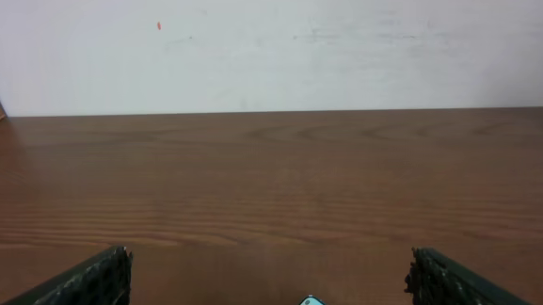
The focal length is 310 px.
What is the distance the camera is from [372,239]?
323 millimetres

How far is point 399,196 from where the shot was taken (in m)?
0.383

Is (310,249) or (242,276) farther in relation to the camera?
(310,249)

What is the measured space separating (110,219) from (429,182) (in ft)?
1.331

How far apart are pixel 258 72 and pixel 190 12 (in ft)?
0.515

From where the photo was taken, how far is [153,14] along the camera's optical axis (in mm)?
538

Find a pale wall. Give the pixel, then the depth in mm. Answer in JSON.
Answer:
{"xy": [267, 43], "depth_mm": 563}

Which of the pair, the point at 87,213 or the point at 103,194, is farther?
the point at 103,194

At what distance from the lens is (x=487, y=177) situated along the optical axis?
0.415 meters

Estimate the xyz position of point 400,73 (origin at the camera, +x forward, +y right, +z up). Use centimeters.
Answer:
(59.4, 25.0, 15.2)

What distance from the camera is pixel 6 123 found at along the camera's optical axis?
59.7 centimetres

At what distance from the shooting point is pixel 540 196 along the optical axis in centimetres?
38.0

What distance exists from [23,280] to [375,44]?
603mm

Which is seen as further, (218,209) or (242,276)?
(218,209)

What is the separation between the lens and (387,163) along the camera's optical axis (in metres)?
0.451

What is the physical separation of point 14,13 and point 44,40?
0.058 metres

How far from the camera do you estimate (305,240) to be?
0.323m

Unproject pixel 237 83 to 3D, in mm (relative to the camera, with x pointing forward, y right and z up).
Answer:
(599, -66, 135)
